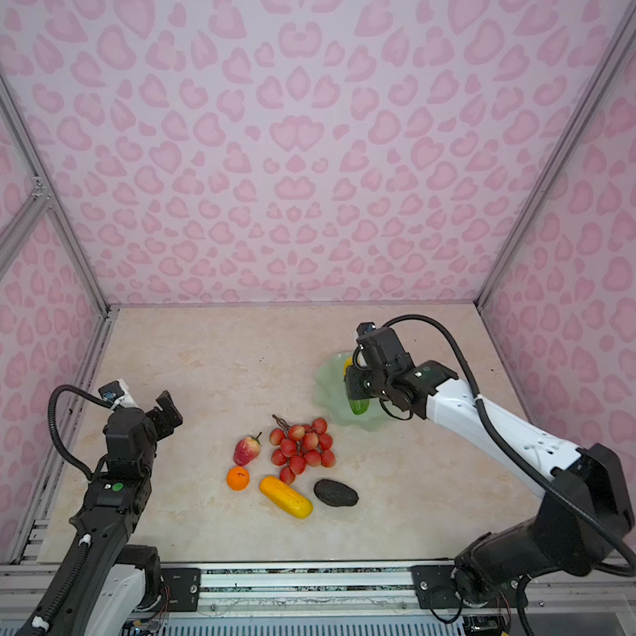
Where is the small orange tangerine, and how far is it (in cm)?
(237, 477), 85.2 cm
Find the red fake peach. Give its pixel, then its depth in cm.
(246, 449), 88.9 cm
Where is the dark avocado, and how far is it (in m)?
(330, 492), 0.824 m
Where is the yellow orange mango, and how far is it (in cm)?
(285, 495), 82.9 cm
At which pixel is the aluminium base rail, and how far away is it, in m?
(381, 591), 0.755 m
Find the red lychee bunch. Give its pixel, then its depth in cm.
(297, 447), 89.6 cm
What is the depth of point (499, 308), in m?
1.200
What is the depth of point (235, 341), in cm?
115.3
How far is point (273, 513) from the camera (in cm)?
83.8
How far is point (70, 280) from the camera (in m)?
1.105
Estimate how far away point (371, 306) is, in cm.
123.8
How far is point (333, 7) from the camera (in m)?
0.728
